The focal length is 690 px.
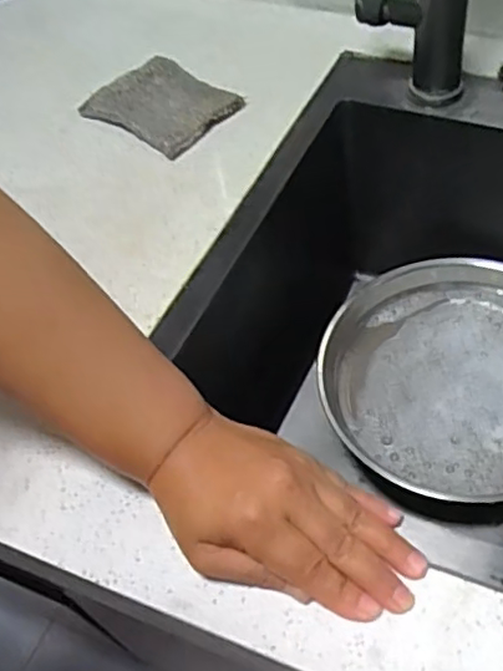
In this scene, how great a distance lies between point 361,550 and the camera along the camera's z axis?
342 mm

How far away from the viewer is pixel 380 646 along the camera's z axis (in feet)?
1.090

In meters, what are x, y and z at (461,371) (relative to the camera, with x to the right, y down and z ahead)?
(0.193, 0.034, 0.621)

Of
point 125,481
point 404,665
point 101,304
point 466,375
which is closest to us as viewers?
point 404,665

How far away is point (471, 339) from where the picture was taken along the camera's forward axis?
643mm

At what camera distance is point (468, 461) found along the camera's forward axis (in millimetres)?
563

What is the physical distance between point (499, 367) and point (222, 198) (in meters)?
0.289

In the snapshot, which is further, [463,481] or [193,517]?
[463,481]

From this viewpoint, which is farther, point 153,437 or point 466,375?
point 466,375

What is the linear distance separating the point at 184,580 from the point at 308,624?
71 millimetres

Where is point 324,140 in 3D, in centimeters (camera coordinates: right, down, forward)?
(6.9, -17.7, 65.4)

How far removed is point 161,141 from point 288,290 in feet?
0.728

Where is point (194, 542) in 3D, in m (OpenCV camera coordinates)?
(-0.028, 0.105, 0.345)

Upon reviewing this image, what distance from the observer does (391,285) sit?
68.7 centimetres

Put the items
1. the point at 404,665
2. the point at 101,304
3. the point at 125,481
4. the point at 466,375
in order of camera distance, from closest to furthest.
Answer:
the point at 404,665, the point at 101,304, the point at 125,481, the point at 466,375

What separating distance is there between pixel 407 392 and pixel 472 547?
0.860 feet

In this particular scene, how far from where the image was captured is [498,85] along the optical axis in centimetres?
62.6

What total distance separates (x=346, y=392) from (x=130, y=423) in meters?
0.309

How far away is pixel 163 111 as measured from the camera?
2.156 ft

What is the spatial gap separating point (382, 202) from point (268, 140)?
147 mm

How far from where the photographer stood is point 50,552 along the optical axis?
1.290 ft

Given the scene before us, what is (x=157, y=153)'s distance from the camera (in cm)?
62.8
